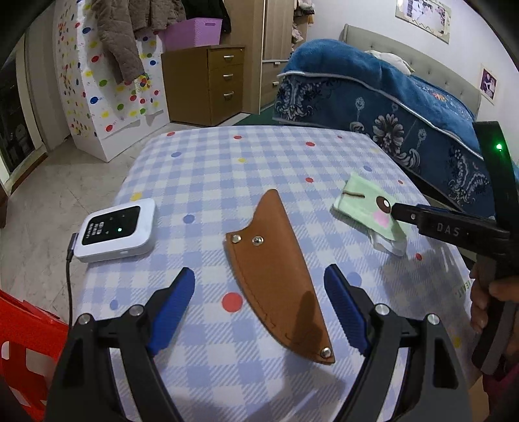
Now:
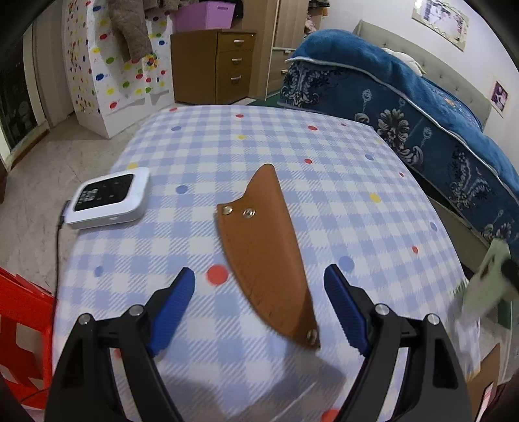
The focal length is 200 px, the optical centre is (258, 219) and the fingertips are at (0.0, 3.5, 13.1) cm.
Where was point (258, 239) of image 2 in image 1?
[268, 265]
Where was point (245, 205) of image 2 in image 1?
[253, 233]
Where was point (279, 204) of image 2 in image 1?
[285, 228]
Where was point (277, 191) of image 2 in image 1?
[283, 216]
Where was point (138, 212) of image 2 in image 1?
[148, 245]
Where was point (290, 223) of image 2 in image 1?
[298, 246]
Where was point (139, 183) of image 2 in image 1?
[146, 215]
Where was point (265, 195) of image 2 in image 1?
[272, 221]
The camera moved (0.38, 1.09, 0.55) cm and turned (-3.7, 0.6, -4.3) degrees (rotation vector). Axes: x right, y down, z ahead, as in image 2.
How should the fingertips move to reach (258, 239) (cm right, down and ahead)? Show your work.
Same point in image 1: (268, 265)
Lens distortion: too large to triangulate
Estimated depth ≈ 13.7 cm
Right of the camera = (x − centre x) × depth / focal length = (258 − 258) × 13.7 / 200 = 0.0 cm
Down from the camera = (y − centre y) × depth / focal length = (239 − 219) × 13.7 / 200 = 1.4 cm
Offset = (right, down, depth) − fingertips = (0.0, 1.4, 13.7) − (0.0, 3.5, 13.1) = (0.0, -2.1, 0.6) cm
Would the fingertips close on that exact spot? no
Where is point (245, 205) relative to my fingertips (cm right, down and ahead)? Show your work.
Same point in image 1: (253, 233)
Lens distortion: small
Corrected for the turn = (253, 233) rotated by (3.7, -0.6, 4.3) degrees = (250, 220)
Disparity in y = 220 − 205 = 15 px
Pixels from centre = 220 − 219 = 1 px
Depth = (focal length × move down − pixels from centre × move ahead) / disparity = (200 × 1.09 − 1 × 0.55) / 15 = (218 − 0.55) / 15 = 217.45 / 15 = 14.5 cm
Right of the camera = (x − centre x) × depth / focal length = (245 − 258) × 14.5 / 200 = -0.9 cm
Down from the camera = (y − centre y) × depth / focal length = (205 − 219) × 14.5 / 200 = -1.0 cm
Offset = (right, down, depth) − fingertips = (-0.9, -1.0, 14.5) − (0.0, 3.5, 13.1) = (-0.9, -4.5, 1.4) cm
Would the fingertips close on that exact spot? no
